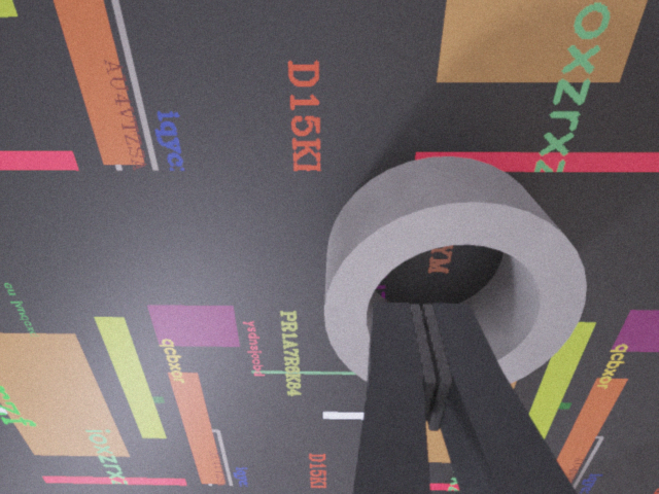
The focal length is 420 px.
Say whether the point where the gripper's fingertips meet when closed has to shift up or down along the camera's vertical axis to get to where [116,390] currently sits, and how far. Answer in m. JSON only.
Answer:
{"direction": "down", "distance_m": 0.078}

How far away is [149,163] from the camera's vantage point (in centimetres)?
20.4

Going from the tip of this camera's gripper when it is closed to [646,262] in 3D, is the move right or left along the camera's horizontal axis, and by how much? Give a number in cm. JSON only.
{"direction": "right", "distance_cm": 14.8}

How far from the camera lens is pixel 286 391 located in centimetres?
29.2

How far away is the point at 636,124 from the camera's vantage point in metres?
0.189

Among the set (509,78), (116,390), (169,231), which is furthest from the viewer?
(116,390)

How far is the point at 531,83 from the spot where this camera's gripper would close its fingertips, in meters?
0.130

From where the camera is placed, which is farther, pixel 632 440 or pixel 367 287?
pixel 632 440

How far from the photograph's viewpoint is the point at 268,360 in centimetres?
27.6

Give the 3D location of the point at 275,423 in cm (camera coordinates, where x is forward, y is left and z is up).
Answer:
(31.1, 4.0, -13.0)

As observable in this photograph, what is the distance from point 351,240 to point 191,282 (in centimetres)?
11.2

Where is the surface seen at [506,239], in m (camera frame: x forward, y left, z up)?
(0.167, -0.070, 0.003)

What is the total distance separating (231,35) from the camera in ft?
0.570

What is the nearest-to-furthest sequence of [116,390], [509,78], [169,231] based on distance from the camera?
1. [509,78]
2. [169,231]
3. [116,390]

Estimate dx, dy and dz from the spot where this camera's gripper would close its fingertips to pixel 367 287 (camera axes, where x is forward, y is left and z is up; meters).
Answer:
(0.069, 0.007, 0.004)

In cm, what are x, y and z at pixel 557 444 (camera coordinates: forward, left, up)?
(31.7, -17.1, -14.8)

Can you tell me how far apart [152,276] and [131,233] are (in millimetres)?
29

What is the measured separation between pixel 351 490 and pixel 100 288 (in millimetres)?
262

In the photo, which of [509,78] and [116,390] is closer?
[509,78]

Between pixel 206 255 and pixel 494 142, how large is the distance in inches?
6.20

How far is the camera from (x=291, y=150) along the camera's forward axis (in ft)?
0.654

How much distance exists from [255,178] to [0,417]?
28.3cm

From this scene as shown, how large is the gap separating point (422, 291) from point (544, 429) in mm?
162

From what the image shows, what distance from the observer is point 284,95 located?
0.610ft

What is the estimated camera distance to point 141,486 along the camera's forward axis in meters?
0.362

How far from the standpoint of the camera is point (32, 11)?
17.1cm

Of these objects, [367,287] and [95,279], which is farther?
[95,279]
